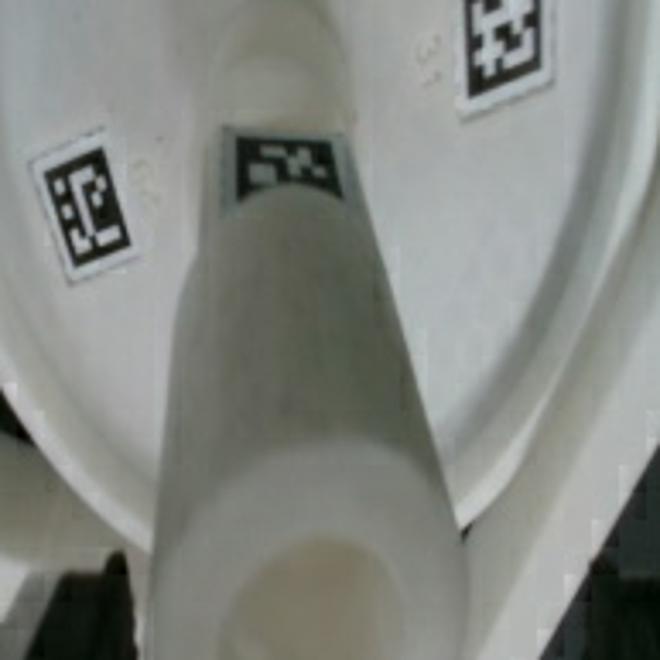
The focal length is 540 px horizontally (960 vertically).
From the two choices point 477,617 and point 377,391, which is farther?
point 477,617

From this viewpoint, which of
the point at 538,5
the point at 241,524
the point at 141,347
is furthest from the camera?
the point at 141,347

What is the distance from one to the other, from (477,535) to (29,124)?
6.49 inches

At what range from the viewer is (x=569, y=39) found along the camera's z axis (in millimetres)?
145

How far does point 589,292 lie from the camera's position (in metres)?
0.161

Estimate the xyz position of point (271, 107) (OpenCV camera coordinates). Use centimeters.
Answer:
(-1.3, -2.9, 12.3)

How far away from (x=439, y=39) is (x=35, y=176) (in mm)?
119

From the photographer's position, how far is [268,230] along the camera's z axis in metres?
0.089

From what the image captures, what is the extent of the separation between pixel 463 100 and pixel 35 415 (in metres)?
0.142

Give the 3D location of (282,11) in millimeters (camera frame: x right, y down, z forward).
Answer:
(-12, -46, 137)

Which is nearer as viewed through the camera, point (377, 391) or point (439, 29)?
point (377, 391)

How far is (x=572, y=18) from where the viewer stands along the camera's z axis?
14.3cm

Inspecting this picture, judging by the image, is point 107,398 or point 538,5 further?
point 107,398

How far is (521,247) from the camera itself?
0.545 ft

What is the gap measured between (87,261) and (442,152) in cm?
11.1

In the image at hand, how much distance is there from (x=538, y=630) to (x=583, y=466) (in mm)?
42

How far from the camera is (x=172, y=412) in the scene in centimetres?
8.5

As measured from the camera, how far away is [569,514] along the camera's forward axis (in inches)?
6.72

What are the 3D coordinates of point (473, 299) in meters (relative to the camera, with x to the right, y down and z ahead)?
(0.046, -0.006, 0.173)

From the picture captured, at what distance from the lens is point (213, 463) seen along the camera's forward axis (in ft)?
0.229

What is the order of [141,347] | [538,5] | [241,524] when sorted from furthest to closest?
[141,347], [538,5], [241,524]

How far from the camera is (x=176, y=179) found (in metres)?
0.159

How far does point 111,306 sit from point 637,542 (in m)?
0.202
